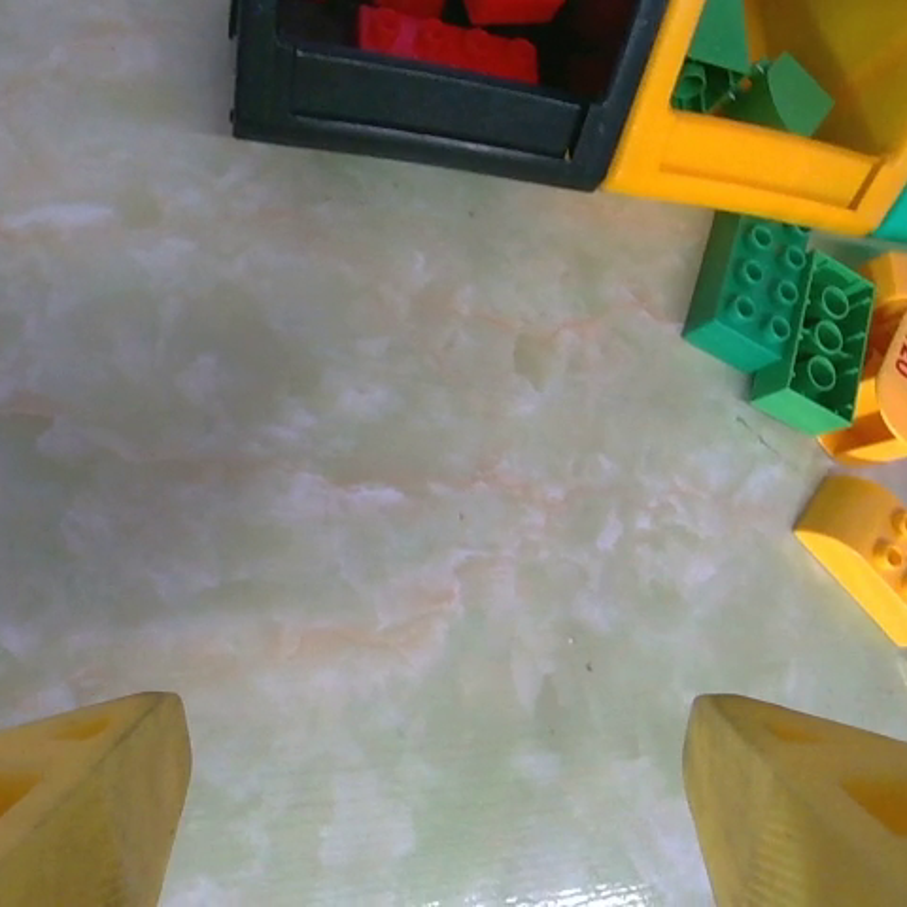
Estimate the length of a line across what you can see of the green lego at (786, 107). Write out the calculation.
True size ≈ 3.1 cm
Edges: (751, 80), (815, 130)
Size in the image = √((815 - 751)² + (130 - 80)²) = 81 px
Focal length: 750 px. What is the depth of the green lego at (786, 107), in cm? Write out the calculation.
Distance from the camera = focal length × true size / size in the image = 750 × 3.1 / 81 = 28.7 cm
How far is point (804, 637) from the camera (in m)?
0.27
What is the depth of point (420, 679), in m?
0.22
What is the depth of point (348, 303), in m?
0.24
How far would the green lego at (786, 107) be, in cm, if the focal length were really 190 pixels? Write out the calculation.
Distance from the camera = focal length × true size / size in the image = 190 × 3.1 / 81 = 7.3 cm
